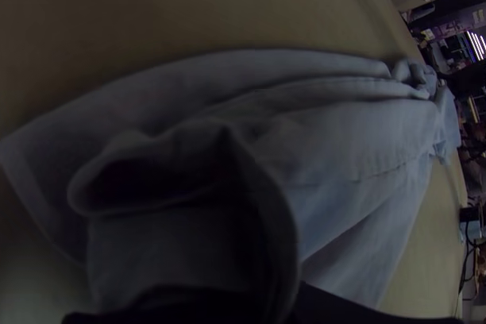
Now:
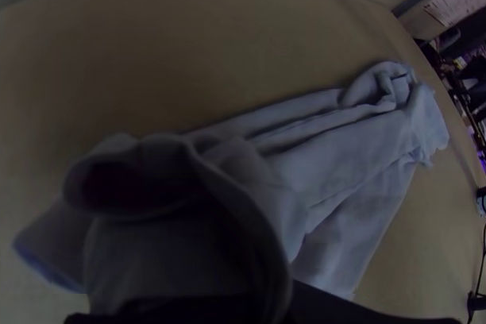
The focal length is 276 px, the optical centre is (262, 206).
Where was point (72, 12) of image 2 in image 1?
out of view
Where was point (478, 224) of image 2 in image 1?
[459, 253]
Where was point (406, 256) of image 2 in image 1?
out of view
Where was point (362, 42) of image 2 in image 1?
[361, 34]
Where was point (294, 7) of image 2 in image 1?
out of view
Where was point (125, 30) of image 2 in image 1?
out of view
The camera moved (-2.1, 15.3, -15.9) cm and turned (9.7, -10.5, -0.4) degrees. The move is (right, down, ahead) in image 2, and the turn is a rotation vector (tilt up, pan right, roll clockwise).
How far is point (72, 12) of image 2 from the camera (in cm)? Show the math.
Match in image 1: out of view, so can't triangulate
Depth ≈ 16.0 cm
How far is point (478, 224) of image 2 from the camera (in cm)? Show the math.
Match in image 1: (459, 253)
Lens distortion: too large to triangulate
Depth ≈ 56.4 cm
